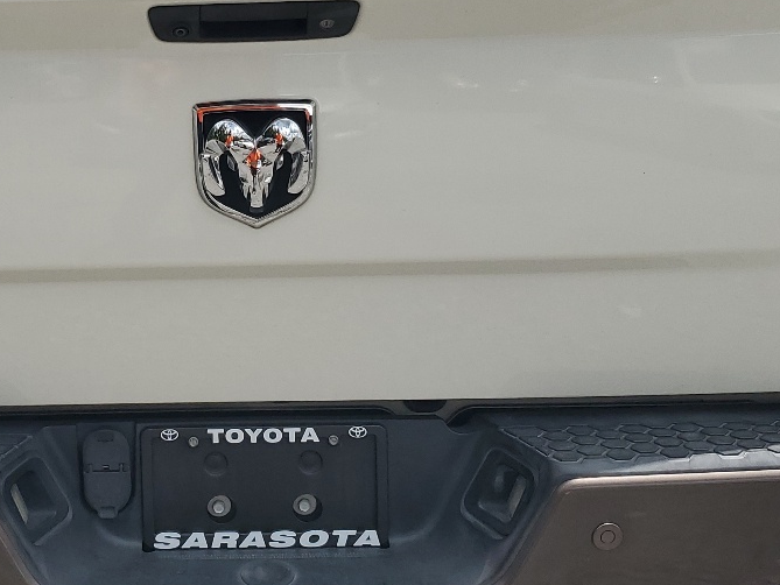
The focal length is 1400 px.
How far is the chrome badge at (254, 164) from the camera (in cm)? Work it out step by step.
Opposite edges: (253, 102), (253, 227)
Actual span ~ 15.4 cm
Span in the image = 227 - 102 = 125 px
Distance from the camera = focal length * actual span / span in the image = 1400 * 15.4 / 125 = 172.5 cm
